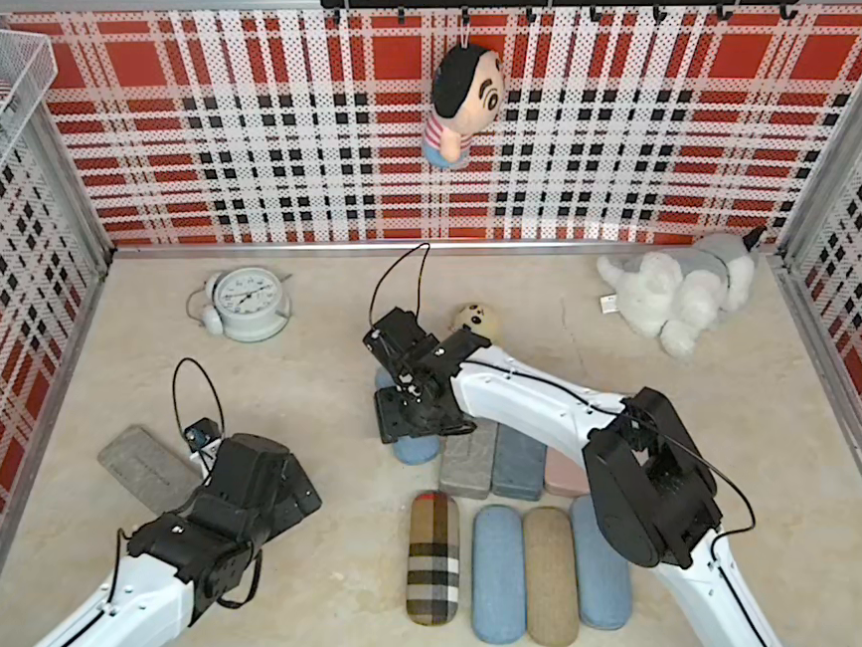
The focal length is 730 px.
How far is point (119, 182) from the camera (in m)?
1.170
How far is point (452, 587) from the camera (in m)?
0.843
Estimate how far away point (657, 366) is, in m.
1.095
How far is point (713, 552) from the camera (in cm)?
62.2
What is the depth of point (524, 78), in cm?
104.2
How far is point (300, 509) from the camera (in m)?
0.781
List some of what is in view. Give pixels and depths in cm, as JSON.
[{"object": "grey marble teal-lined case", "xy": [153, 468], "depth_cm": 94.6}, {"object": "white plush toy", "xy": [674, 297], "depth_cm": 105.7}, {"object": "white alarm clock", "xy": [236, 303], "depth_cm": 111.0}, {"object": "cartoon boy doll", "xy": [467, 77], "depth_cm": 92.1}]
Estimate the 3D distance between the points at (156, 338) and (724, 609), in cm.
86.4
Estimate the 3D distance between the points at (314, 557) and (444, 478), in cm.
19.0
